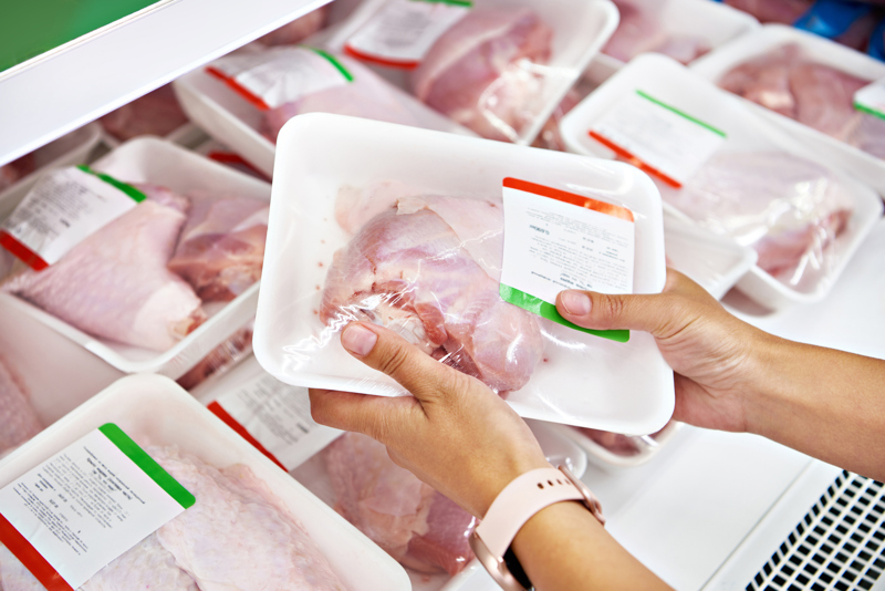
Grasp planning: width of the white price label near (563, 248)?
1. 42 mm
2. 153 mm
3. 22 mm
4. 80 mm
4.
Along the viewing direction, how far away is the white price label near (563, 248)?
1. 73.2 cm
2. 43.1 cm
2.
